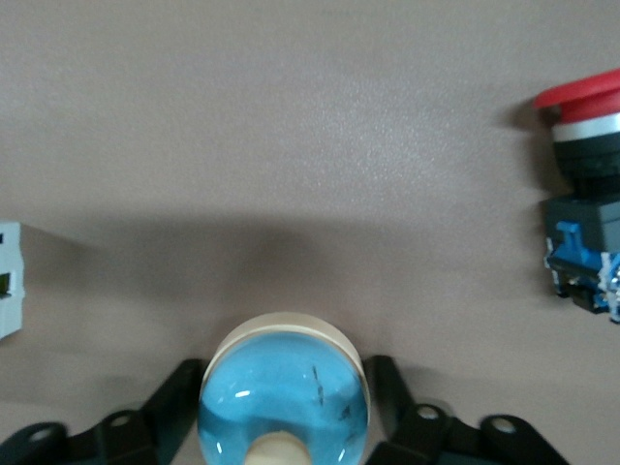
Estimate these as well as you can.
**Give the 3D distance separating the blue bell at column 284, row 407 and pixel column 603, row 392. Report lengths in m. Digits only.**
0.129

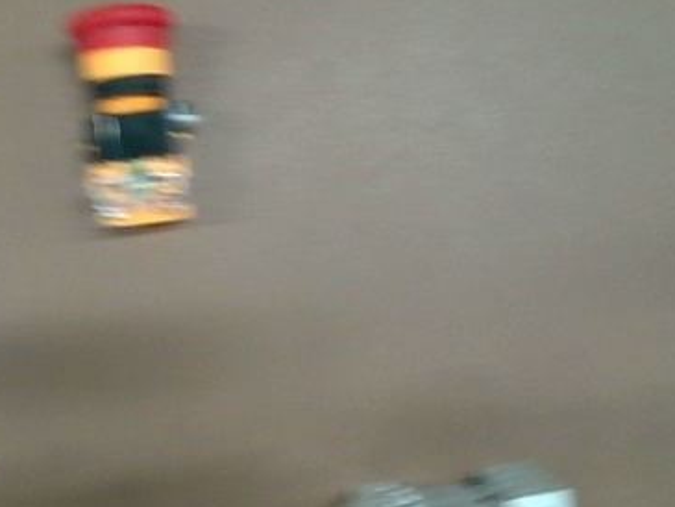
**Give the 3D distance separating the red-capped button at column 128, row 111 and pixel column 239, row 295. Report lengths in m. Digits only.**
0.083

